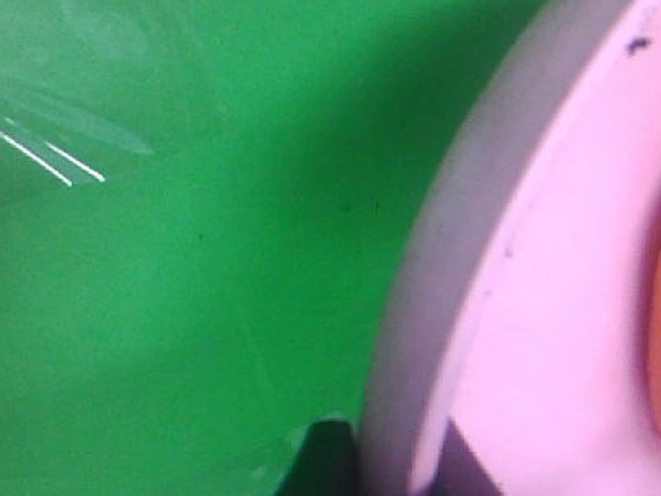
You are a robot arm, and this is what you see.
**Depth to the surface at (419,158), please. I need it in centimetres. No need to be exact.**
22cm

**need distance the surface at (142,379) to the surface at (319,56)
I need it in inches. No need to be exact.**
4in

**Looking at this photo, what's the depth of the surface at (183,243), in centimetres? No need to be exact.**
20cm

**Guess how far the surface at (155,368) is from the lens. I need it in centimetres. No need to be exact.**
20cm

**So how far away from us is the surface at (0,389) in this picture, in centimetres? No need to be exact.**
19cm

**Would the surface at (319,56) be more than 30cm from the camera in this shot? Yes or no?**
no

